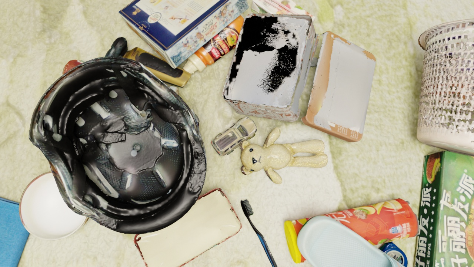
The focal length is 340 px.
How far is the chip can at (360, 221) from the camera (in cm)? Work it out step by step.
Edges: (287, 243), (416, 217)
Physical span parallel to the image plane ≈ 22.8 cm
Span in the image = √((416 − 287)² + (243 − 217)²) = 132 px
Depth = focal length × physical span ÷ span in the image = 340 × 22.8 ÷ 132 = 58.7 cm
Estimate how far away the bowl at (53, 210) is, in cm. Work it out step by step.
Edges: (30, 181), (72, 234)
Physical span parallel to the image plane ≈ 11.5 cm
Span in the image = √((72 − 30)² + (234 − 181)²) = 68 px
Depth = focal length × physical span ÷ span in the image = 340 × 11.5 ÷ 68 = 57.5 cm
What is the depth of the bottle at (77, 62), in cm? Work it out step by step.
Edges: (63, 67), (178, 87)
Physical span parallel to the image plane ≈ 21.7 cm
Span in the image = √((178 − 63)² + (87 − 67)²) = 117 px
Depth = focal length × physical span ÷ span in the image = 340 × 21.7 ÷ 117 = 63.1 cm
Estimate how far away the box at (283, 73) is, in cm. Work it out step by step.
Edges: (234, 54), (370, 89)
Physical span parallel to the image plane ≈ 25.5 cm
Span in the image = √((370 − 234)² + (89 − 54)²) = 140 px
Depth = focal length × physical span ÷ span in the image = 340 × 25.5 ÷ 140 = 61.9 cm
